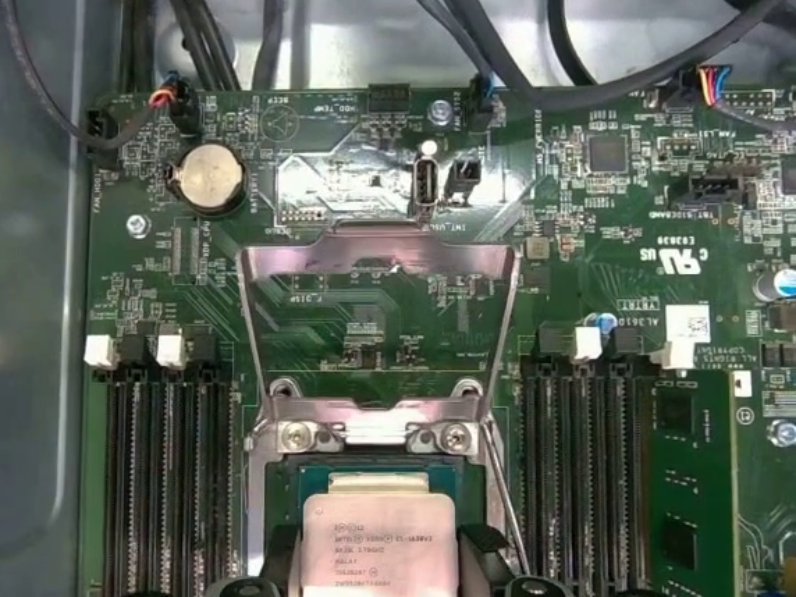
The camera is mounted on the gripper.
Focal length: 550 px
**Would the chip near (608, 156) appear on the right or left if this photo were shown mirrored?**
Left.

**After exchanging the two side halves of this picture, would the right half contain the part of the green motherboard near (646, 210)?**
No.

